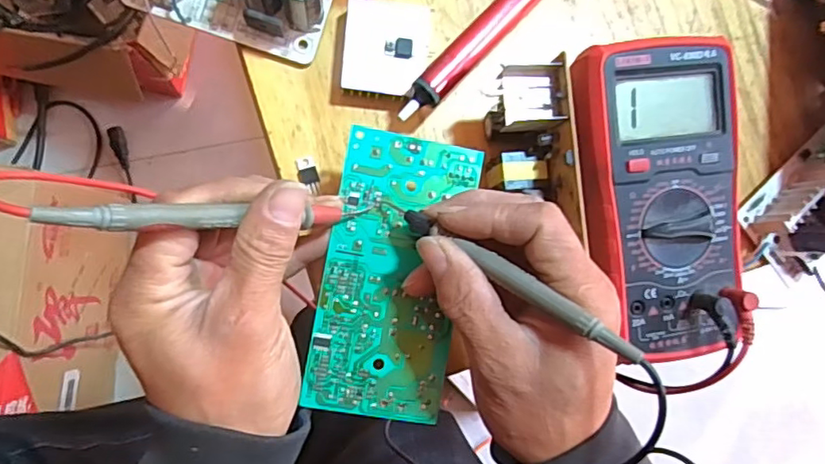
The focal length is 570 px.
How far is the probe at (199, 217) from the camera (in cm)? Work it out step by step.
Opposite edges: (27, 217), (359, 215)
Physical size ≈ 14.3 cm
Size in the image = sqrt((359 - 27)^2 + (217 - 215)^2) = 332 px
Depth = focal length * physical size / size in the image = 570 * 14.3 / 332 = 24.6 cm
